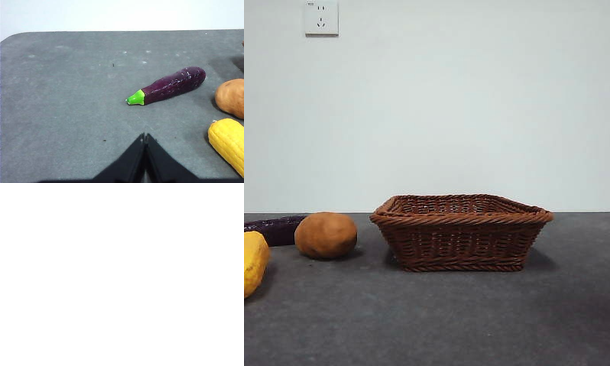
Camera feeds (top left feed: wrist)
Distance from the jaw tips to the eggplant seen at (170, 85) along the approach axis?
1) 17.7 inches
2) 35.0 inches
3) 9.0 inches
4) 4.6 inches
3
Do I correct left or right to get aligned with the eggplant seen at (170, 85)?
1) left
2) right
2
